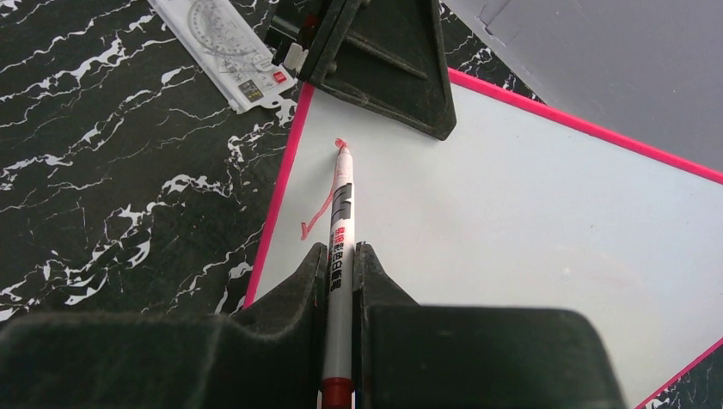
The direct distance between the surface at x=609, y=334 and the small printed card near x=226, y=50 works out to 48.6 centimetres.
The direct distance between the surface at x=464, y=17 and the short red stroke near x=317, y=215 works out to 53.5 centimetres.
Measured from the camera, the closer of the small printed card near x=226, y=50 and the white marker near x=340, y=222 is the white marker.
